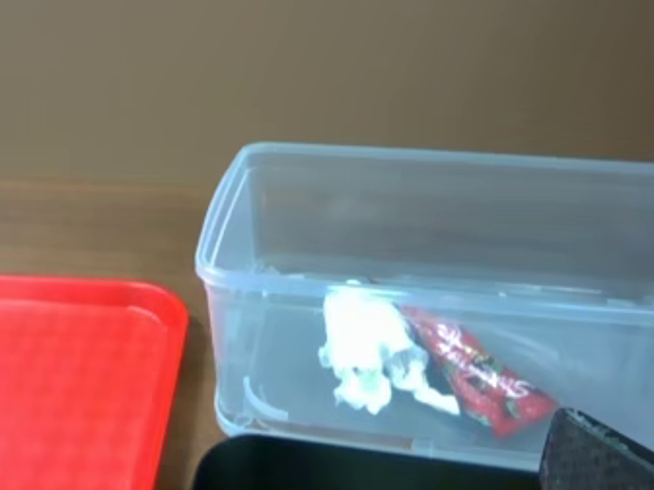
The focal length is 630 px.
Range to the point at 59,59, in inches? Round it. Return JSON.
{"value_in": 22}
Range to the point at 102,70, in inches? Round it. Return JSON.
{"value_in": 22}
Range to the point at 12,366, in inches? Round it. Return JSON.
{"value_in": 15}
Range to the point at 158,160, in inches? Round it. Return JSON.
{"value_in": 24}
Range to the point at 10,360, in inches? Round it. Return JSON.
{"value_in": 15}
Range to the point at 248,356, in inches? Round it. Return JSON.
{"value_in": 13}
